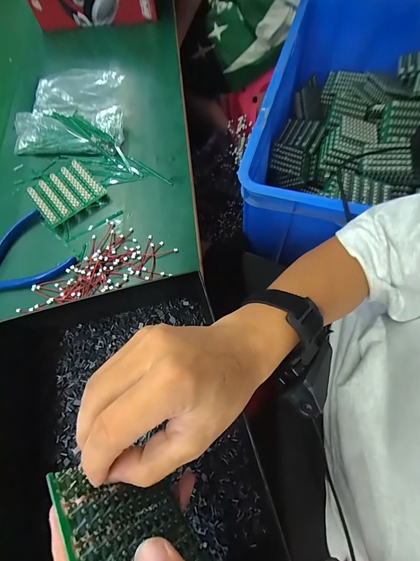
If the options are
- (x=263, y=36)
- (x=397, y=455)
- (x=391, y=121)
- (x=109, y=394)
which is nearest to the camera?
(x=109, y=394)

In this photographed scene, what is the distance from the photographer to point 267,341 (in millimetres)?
192

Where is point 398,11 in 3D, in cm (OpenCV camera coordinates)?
(43.3, -61.7, 63.5)

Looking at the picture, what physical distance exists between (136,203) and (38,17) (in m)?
0.514

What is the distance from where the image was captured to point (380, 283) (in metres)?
0.262

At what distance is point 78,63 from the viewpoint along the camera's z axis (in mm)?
630

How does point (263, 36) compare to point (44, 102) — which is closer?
point (44, 102)

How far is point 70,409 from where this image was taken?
0.251 m

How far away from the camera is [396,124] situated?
590 millimetres

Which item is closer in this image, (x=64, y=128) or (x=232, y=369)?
(x=232, y=369)

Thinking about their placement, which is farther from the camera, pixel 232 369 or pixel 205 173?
pixel 205 173

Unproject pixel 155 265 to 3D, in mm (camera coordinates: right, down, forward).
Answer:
(-70, -19, 351)

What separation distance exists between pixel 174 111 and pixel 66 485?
1.652 ft

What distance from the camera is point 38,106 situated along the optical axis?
18.51 inches

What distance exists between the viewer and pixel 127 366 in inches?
5.85

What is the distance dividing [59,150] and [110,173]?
0.095 m

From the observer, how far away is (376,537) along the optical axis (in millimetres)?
276

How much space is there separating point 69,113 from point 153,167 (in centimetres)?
19.0

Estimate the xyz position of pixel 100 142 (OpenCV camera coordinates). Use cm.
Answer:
(-16.4, -20.6, 41.2)

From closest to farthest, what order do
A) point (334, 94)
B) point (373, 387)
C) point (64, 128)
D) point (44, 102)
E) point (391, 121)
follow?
point (373, 387)
point (64, 128)
point (44, 102)
point (391, 121)
point (334, 94)

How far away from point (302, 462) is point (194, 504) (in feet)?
0.793

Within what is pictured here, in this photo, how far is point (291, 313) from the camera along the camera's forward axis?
206mm

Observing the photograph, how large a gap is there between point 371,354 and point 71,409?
361 millimetres
